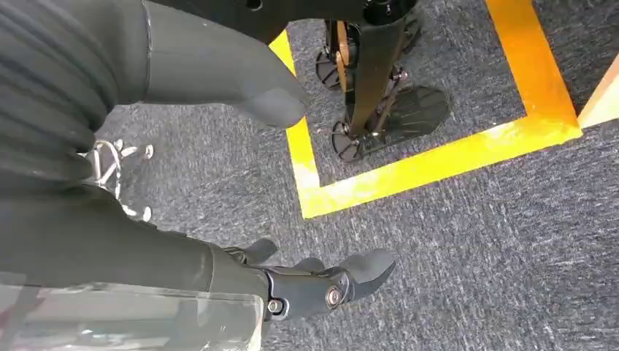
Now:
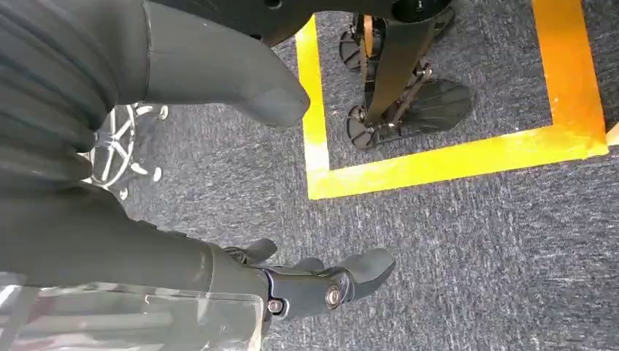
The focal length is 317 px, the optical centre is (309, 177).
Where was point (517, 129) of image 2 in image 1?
[494, 123]
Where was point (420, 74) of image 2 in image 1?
[396, 78]
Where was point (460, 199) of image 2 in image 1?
[452, 197]
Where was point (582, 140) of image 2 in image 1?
[556, 126]
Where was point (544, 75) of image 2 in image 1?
[511, 71]
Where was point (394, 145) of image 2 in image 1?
[380, 154]
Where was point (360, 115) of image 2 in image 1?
[344, 128]
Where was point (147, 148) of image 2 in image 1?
[135, 189]
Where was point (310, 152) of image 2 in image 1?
[299, 172]
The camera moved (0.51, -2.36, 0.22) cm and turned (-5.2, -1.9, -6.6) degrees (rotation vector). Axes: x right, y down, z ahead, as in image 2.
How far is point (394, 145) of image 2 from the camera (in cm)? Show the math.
Match in image 1: (380, 154)
Lens distortion: small
Corrected for the turn = (380, 154) rotated by (5.2, 1.9, 6.6) degrees = (396, 134)
Disparity in y = 134 - 145 = -11 px
Pixels from centre = 134 - 177 = -43 px
Depth = (focal length · move down - pixels from centre · move ahead) / disparity = (317 · (-2.36) - (-43) · 0.22) / (-11) = (-748.12 - (-9.46)) / (-11) = -738.66 / (-11) = 67.2 cm
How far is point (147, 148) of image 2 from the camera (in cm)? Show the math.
Match in image 1: (135, 189)
Lens distortion: small
Corrected for the turn = (135, 189) rotated by (5.2, 1.9, 6.6) degrees = (149, 141)
Disparity in y = 141 - 148 = -7 px, too small to triangulate
Depth ≈ 112.7 cm
